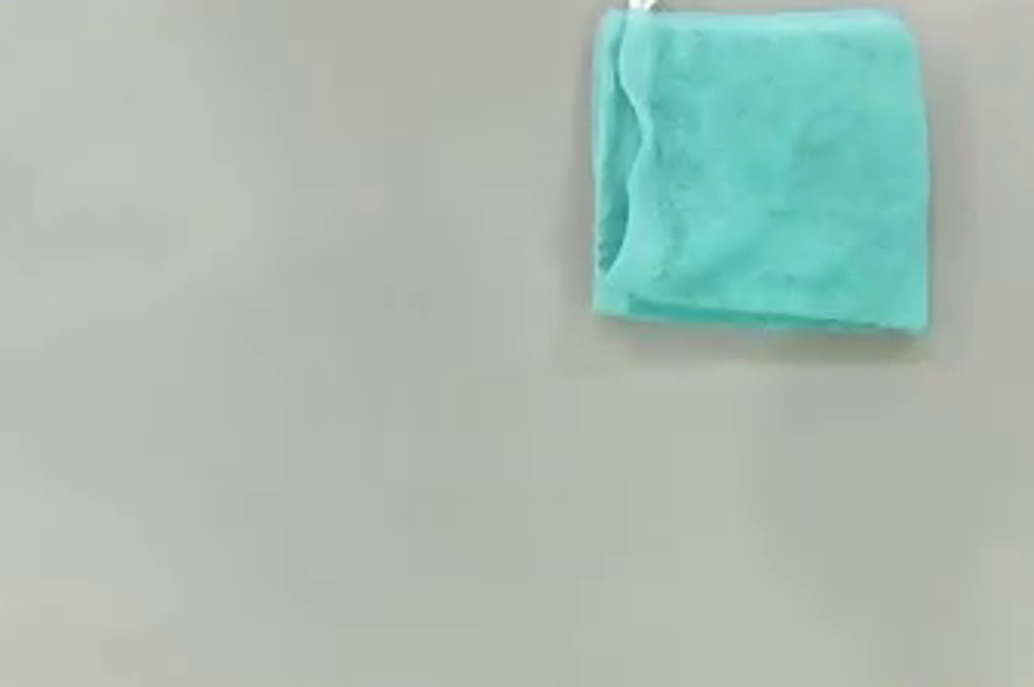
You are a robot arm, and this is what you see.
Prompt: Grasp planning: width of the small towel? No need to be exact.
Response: 17 centimeters

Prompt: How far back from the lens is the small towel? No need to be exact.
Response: 56 centimeters

